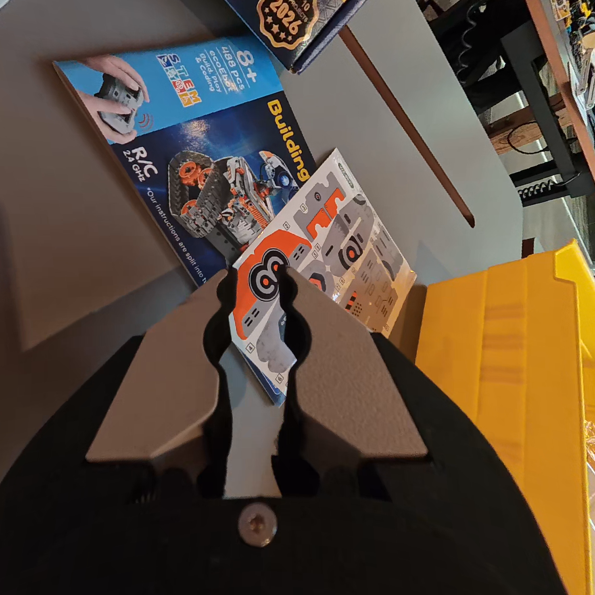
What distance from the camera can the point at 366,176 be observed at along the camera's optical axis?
0.270 metres

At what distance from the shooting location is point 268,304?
181mm

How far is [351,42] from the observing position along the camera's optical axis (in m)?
0.280

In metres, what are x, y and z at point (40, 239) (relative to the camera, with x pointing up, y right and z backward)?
(0.022, -0.098, -0.113)

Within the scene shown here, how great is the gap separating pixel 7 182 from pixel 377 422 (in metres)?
0.146

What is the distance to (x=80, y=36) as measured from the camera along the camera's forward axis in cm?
13.1

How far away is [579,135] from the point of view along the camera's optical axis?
4.793ft

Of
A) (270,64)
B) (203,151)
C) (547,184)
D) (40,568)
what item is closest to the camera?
(40,568)

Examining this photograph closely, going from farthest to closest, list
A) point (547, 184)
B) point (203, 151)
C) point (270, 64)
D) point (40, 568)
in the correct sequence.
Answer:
point (547, 184), point (270, 64), point (203, 151), point (40, 568)

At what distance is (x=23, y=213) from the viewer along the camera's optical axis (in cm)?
11.0

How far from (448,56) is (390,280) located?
67.64 inches

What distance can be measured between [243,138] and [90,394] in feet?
0.521

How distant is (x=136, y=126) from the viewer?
13.9 cm

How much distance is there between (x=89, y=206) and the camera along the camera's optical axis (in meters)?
0.126

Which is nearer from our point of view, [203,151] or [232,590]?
[232,590]

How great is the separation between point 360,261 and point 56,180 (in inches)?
7.51

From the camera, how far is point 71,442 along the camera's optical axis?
61mm

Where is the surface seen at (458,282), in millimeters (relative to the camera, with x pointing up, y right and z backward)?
(12, 132, -289)

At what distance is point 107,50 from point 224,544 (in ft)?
0.626

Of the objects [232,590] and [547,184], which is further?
[547,184]

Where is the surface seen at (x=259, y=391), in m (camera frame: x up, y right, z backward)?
(-0.051, -0.022, -0.174)

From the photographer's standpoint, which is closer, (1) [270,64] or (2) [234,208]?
(2) [234,208]

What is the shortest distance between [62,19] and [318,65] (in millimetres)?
172
